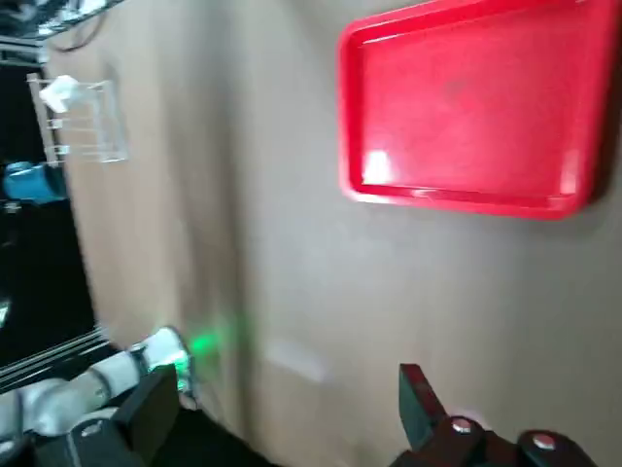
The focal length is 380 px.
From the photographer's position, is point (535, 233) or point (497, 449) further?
point (535, 233)

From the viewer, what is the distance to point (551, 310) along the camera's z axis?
0.491 m

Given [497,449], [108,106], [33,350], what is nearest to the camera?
[497,449]

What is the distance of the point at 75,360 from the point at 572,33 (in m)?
1.827

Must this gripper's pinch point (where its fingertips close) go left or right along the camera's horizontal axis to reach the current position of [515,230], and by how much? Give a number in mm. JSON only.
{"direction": "right", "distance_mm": 278}

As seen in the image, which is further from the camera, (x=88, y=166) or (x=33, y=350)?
(x=33, y=350)

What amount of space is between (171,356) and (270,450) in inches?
15.94

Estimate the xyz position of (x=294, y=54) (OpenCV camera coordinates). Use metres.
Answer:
(-0.030, -0.314, 0.653)

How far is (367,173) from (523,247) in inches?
9.93

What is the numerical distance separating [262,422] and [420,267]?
2.196 feet

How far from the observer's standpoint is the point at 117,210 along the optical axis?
1.254 m

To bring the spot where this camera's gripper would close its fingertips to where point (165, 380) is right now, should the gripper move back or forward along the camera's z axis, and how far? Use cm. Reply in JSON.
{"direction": "back", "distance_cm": 2.9}

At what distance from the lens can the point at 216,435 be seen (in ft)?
3.663

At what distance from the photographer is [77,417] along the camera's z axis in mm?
928

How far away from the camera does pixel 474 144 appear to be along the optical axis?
1.645ft

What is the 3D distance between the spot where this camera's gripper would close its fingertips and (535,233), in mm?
444

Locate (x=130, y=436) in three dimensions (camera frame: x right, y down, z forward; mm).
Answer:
(-51, 57, 105)

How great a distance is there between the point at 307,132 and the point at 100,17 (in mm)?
801

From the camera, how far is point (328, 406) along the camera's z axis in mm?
812

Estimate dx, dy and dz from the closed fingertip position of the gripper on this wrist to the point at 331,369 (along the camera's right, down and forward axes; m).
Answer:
(0.049, 0.223, 0.623)

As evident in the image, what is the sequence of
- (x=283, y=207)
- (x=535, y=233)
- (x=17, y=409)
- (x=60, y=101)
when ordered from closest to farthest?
(x=535, y=233) < (x=283, y=207) < (x=17, y=409) < (x=60, y=101)

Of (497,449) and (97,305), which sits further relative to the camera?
(97,305)

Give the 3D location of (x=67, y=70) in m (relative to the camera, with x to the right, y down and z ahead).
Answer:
(-0.819, -0.551, 1.248)

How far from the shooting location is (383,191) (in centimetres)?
58.8

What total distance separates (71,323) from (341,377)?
1.451m

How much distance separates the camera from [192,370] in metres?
1.174

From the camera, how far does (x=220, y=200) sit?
885mm
